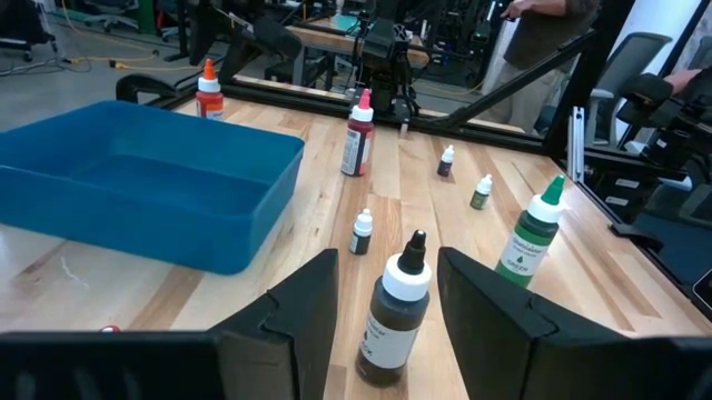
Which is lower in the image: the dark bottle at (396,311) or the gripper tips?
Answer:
In the image, the dark bottle at (396,311) appears lower than the gripper tips.
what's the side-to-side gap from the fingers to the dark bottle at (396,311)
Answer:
Looks like 1.2 cm to the right.
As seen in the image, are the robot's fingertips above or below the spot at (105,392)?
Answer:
The robot's fingertips appear above the spot at (105,392) in the image.
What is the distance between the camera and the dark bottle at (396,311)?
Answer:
21.2 cm.
